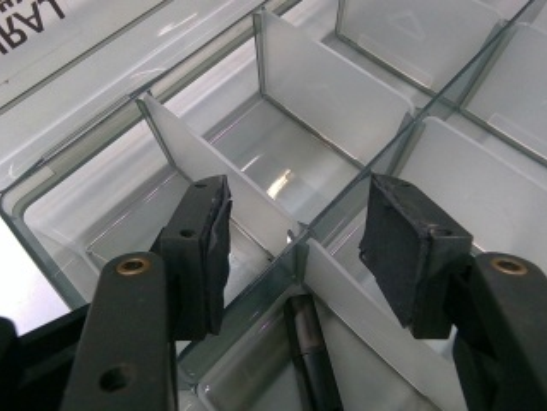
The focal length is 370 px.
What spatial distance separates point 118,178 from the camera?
14.5 cm

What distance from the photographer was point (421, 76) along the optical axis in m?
0.156

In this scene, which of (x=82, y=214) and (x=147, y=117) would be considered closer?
(x=147, y=117)

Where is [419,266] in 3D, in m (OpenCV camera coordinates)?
(0.024, 0.010, 0.061)

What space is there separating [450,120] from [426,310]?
0.370 feet

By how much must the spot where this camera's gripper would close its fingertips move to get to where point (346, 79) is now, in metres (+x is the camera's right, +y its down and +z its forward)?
(0.013, -0.041, 0.004)

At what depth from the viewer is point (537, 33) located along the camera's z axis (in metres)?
0.112

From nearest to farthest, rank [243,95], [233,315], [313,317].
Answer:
[233,315] → [313,317] → [243,95]

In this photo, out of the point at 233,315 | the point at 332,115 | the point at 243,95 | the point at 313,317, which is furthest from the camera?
the point at 243,95

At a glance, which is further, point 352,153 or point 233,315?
point 352,153

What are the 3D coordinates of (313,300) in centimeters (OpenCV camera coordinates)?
(1.2, 2.9, 11.2)

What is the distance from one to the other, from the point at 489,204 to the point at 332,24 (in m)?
0.114

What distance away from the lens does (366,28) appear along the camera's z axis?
0.522 ft

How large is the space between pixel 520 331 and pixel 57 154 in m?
0.108

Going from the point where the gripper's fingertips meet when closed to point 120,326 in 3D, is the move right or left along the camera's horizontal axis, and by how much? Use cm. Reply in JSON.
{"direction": "left", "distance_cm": 3.0}

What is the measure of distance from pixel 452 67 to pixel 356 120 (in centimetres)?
5.1

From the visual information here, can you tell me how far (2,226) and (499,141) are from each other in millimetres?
196

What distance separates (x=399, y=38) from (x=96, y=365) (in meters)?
0.156

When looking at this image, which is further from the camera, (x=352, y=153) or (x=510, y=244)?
(x=352, y=153)

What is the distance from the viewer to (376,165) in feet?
0.336

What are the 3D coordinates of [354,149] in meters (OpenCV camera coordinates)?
(0.031, -0.021, 0.140)

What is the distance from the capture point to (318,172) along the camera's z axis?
143 mm

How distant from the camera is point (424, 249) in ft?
0.197

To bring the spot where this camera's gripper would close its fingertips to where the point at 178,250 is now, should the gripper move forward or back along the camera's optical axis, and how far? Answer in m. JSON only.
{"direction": "back", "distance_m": 0.047}

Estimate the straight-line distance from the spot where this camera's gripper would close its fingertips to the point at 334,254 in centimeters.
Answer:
2.5

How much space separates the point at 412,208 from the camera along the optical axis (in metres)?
0.068

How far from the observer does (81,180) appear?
14.5 cm
